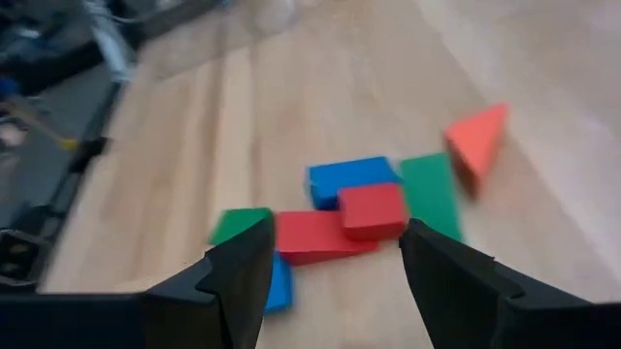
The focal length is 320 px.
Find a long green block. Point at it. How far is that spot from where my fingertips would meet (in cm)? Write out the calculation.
Where the fingertips would meet: at (341, 229), depth ≈ 10.9 cm
Long green block: at (425, 170), depth ≈ 19.2 cm
Forward = object depth - fingertip depth = 19.2 - 10.9 = 8.3 cm
Right of the fingertips ≈ 5.9 cm
Down from the fingertips ≈ -2.2 cm
Straight-line distance = √(forward² + right² + down²) = √(8.3² + 5.9² + (-2.2)²) = 10.4 cm
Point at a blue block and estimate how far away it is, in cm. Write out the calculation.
Position in the image: (281, 287)
Edges: (277, 310), (285, 262)
Size in the image = √((285 - 277)² + (310 - 262)²) = 49 px
Real size ≈ 2.9 cm
Depth = focal length × real size / size in the image = 320 × 2.9 / 49 = 18.9 cm
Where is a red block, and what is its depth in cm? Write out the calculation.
Position in the image: (311, 240)
Edges: (327, 211), (327, 259)
Size in the image = 259 - 211 = 48 px
Real size ≈ 3.1 cm
Depth = focal length × real size / size in the image = 320 × 3.1 / 48 = 20.7 cm
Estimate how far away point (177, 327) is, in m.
0.04
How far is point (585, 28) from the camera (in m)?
0.24
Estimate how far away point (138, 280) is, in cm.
25.6
